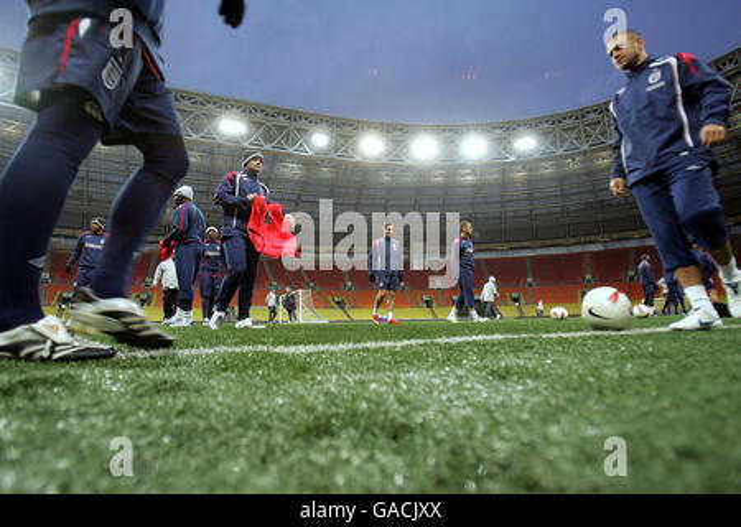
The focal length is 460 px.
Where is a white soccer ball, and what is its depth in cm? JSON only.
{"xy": [606, 308], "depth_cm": 209.8}
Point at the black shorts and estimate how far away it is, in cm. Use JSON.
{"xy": [96, 76], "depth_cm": 114.0}
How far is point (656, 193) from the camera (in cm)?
192.9
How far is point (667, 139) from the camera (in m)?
1.878
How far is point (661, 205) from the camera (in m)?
1.922
